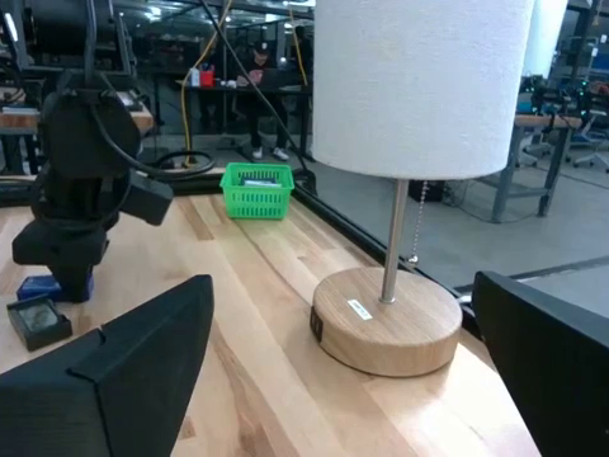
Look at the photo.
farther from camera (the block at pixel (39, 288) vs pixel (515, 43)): block at pixel (39, 288)
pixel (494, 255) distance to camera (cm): 268
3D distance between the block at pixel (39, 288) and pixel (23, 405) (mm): 422
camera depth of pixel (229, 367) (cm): 34
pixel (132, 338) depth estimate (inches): 3
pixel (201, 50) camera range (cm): 425
